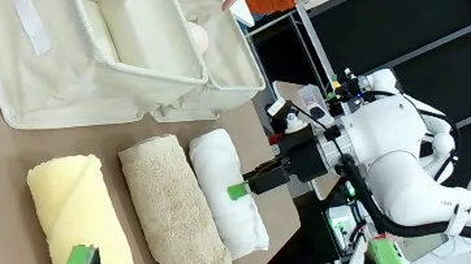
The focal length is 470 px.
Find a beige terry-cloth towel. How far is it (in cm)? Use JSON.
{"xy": [186, 246], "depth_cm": 55.9}
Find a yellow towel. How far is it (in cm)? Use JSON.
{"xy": [74, 207], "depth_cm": 41.8}
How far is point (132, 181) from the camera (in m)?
0.58
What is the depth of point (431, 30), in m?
3.95
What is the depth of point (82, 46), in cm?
42.3
